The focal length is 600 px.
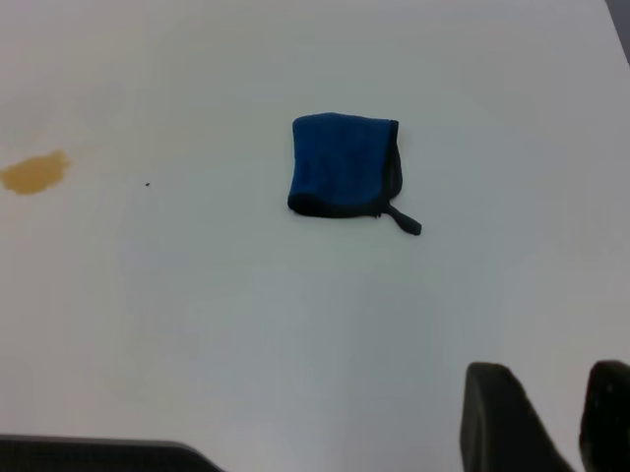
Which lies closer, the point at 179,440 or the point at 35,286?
the point at 179,440

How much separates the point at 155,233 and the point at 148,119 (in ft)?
0.47

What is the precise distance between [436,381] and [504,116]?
12.05 inches

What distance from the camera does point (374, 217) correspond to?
0.57m

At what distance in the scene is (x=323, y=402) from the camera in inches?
18.67

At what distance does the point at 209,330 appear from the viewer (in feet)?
1.66

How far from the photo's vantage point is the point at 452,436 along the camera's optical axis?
0.46 m

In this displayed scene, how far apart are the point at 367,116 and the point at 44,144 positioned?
0.33 meters

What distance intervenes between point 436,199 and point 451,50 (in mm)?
213

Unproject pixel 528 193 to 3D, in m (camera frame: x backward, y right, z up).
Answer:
(-0.583, 0.211, 0.046)

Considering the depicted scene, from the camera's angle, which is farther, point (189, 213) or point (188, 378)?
point (189, 213)

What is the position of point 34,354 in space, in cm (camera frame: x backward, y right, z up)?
(-49.6, -22.5, -9.3)

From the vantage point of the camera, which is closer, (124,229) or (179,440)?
(179,440)

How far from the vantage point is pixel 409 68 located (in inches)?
26.56

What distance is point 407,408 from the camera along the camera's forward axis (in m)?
0.47

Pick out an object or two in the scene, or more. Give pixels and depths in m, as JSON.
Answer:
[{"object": "rag", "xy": [344, 164], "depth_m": 0.585}]

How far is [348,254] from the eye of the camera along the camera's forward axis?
0.55 meters

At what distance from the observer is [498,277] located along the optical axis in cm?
53.3
